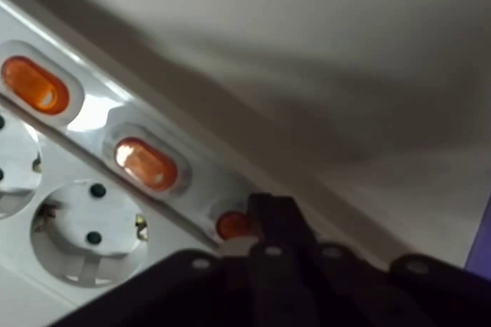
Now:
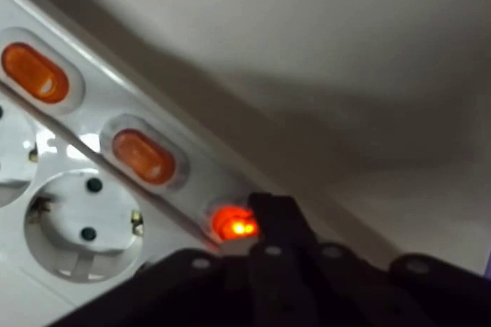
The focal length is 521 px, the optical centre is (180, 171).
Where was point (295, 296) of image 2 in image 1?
on the gripper
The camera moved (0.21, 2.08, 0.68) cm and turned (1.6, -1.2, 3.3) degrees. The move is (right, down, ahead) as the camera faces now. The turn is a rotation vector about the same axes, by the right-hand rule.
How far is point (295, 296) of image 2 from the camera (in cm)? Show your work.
Match in image 1: it moves with the camera, so can't triangulate
Estimated depth ≈ 10.1 cm
